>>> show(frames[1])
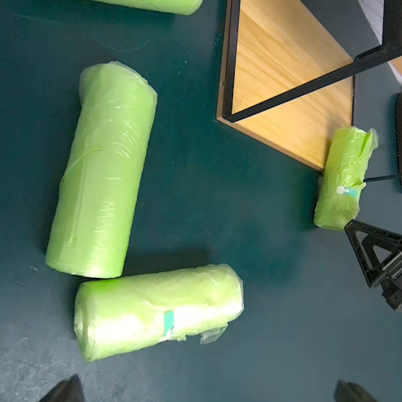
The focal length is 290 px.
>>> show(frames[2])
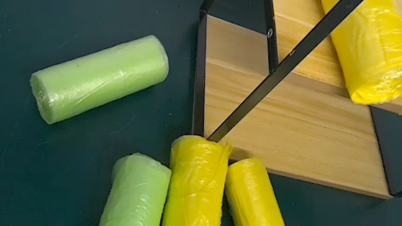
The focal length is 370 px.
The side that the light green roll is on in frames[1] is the left.
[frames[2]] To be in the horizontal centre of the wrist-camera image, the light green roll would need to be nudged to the right.
